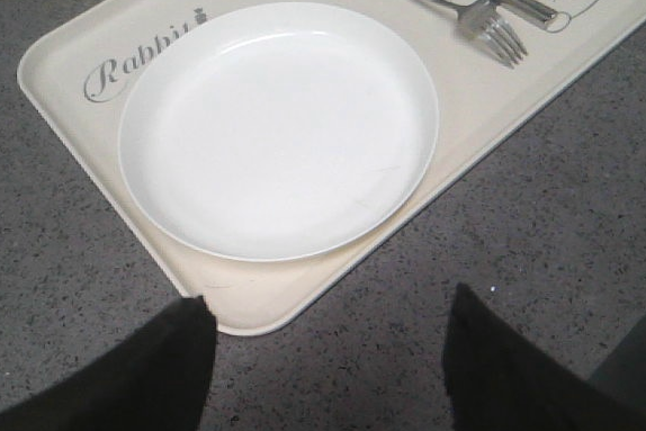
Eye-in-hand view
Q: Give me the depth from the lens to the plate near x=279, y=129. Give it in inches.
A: 13.2 in
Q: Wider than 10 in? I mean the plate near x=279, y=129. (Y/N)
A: N
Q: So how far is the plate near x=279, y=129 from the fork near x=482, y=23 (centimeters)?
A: 15.3 cm
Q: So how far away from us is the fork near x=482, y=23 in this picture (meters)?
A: 0.365 m
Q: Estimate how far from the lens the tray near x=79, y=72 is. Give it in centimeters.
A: 37.6 cm
